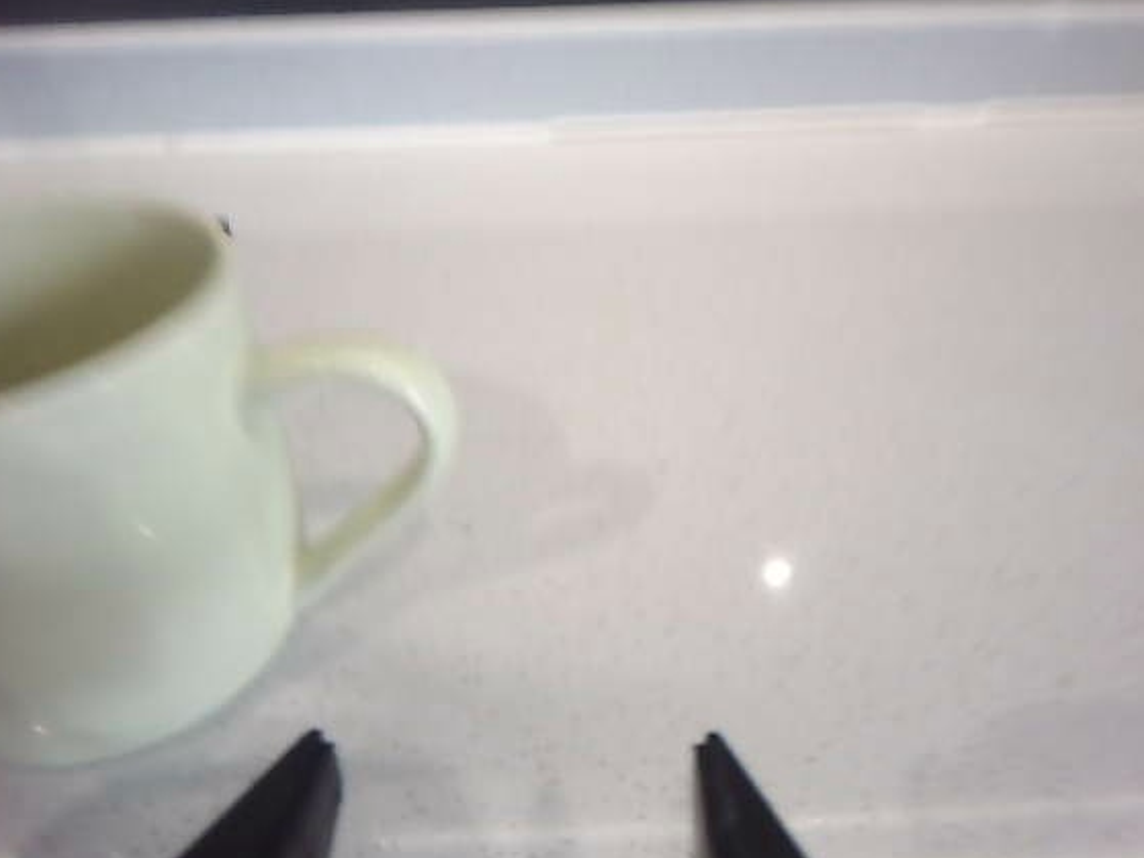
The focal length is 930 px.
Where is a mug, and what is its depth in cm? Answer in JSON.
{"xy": [97, 492], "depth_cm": 14.9}
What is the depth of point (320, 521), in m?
0.244
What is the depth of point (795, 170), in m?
0.436
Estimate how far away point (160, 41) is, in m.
0.447
